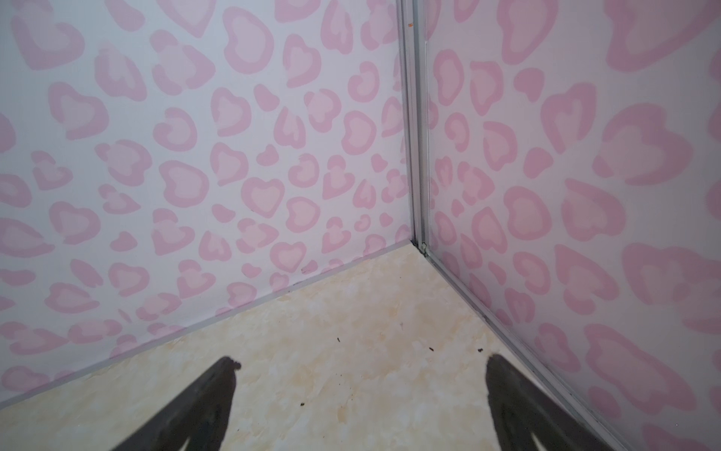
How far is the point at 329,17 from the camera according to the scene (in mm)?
377

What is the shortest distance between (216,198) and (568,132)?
0.49m

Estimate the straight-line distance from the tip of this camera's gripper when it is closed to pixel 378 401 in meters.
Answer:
0.29

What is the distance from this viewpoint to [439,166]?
0.48m

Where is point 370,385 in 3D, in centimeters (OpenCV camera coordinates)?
(1.7, 20.6, 34.8)

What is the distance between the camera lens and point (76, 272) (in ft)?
1.33

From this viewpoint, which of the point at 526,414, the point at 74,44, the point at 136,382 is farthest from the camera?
the point at 136,382

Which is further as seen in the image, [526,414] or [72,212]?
[72,212]

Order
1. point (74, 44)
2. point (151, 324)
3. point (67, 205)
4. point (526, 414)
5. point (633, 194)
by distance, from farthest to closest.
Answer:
point (151, 324)
point (67, 205)
point (74, 44)
point (633, 194)
point (526, 414)

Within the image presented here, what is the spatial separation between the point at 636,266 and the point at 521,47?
24.0 cm

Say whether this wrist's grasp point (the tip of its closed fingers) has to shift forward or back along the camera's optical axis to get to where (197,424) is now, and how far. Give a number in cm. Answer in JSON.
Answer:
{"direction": "back", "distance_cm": 2.0}

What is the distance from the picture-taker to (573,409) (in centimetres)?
33.2

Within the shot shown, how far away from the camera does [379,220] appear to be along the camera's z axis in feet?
1.85

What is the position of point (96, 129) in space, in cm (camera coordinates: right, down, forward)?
(-35.6, -12.2, 34.2)

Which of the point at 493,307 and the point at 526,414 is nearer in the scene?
the point at 526,414

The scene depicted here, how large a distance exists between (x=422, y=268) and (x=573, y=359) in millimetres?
247

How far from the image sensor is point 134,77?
334 mm

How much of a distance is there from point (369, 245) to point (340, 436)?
0.34 metres

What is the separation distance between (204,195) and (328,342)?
1.010 feet

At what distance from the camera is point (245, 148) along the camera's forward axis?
413 mm

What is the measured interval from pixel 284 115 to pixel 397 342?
1.256 ft

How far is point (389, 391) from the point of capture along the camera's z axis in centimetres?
33.8

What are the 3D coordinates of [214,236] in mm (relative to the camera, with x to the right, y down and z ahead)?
(-260, 19, 457)

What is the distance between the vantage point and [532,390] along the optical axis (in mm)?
72

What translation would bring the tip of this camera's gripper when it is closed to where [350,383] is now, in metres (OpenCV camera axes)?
(-0.009, 0.157, 0.261)

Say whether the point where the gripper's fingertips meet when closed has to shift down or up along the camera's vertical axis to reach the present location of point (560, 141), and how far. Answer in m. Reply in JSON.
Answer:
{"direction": "up", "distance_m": 0.135}
